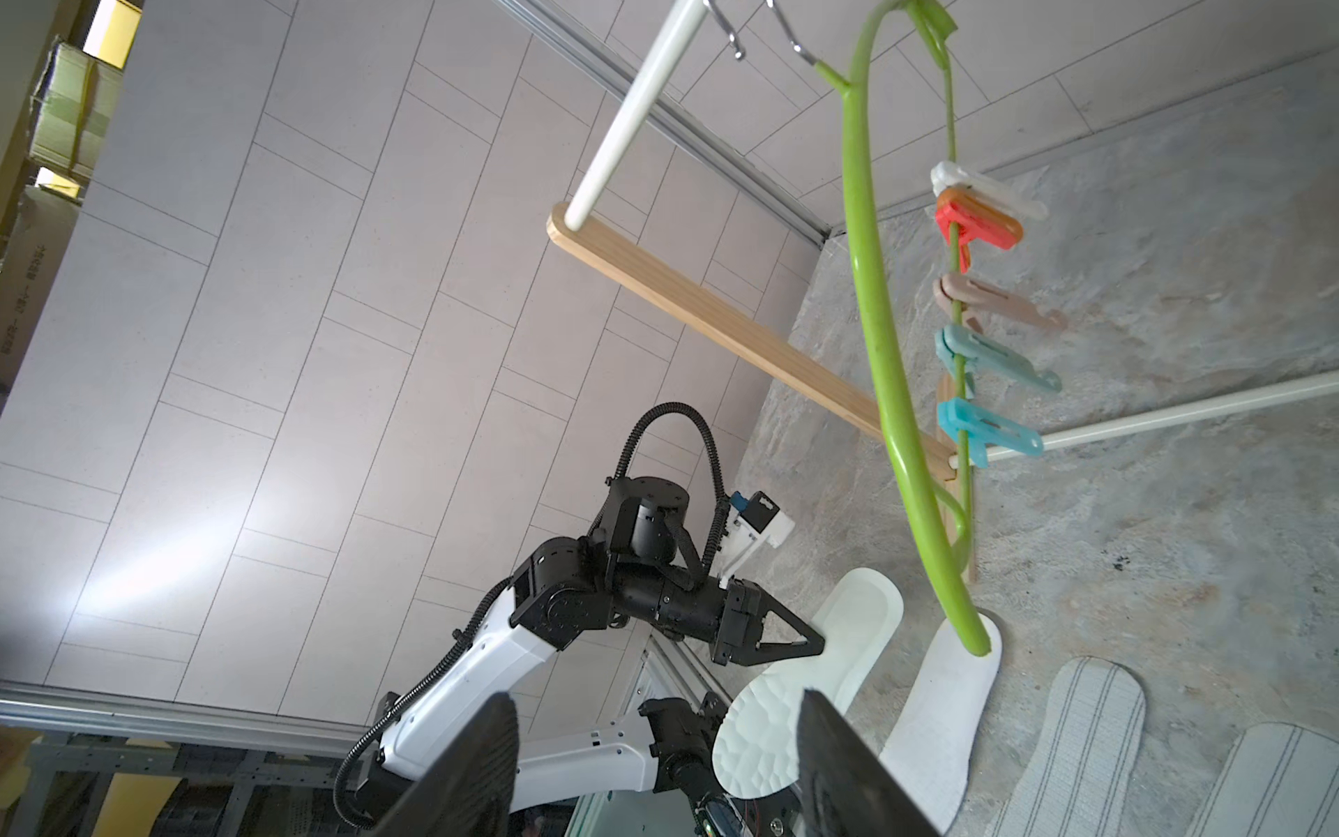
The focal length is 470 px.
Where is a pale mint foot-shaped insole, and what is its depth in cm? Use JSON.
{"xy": [1067, 797], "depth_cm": 34.7}
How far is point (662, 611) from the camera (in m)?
0.44
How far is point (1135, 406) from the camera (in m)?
0.39
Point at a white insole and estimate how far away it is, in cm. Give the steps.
Position in the image: (755, 757)
Endpoints: (728, 791), (883, 575)
Size in pixels = sqrt((883 - 728)^2 + (791 - 575)^2) = 266 px
Physical size: about 23.8 cm
Distance from the camera = focal length * physical size / size in pixels = 470 * 23.8 / 266 = 42.1 cm
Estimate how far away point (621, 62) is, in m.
0.71
